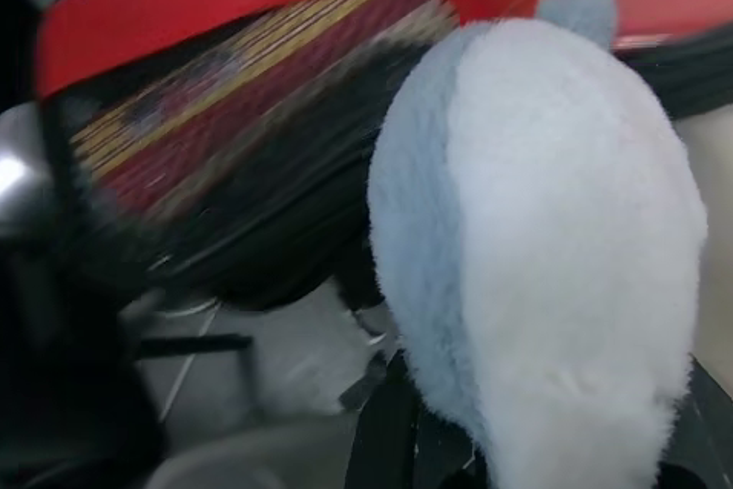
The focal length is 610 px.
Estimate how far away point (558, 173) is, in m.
0.060
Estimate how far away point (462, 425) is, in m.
0.064
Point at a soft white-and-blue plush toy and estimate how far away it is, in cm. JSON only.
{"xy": [537, 207], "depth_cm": 5.9}
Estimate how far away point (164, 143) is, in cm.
14.6
